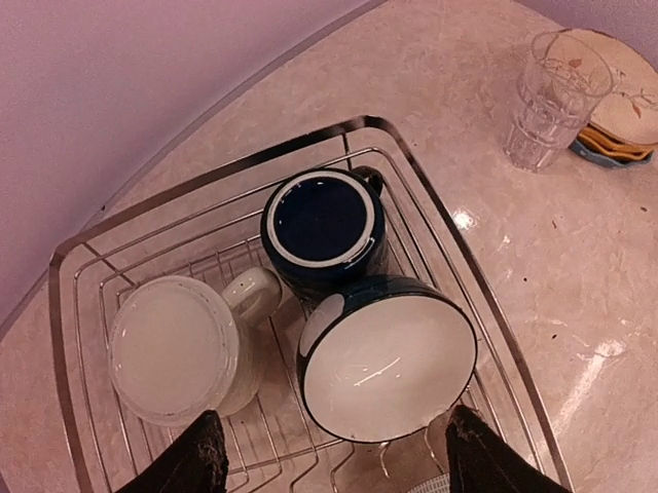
Operator: To keep a napkin apart from the blue plate near 613,163, which side of the photo, left or right, should it be placed on?
Robot: Left.
Operator: Would nudging the camera leftward bring the blue plate near 613,163 closer to the middle of the view?
Robot: No.
